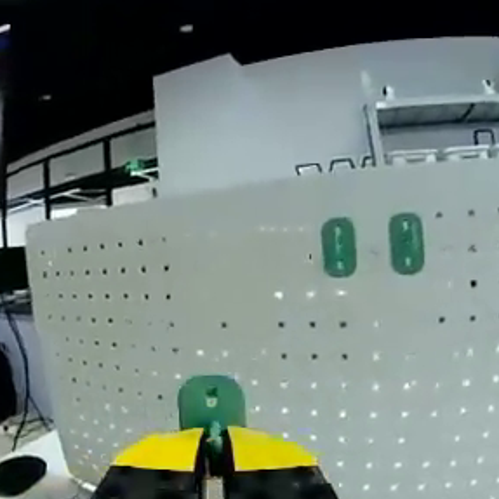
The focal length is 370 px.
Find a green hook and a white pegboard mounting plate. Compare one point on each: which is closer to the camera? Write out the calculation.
Green hook: pixel (211, 402), depth ≈ 13.3 cm
White pegboard mounting plate: pixel (360, 334), depth ≈ 26.0 cm
Comparison: 13.3 < 26.0
Closer to the camera: green hook
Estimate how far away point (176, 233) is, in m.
0.326
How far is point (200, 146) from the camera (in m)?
2.906
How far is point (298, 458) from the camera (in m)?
0.084
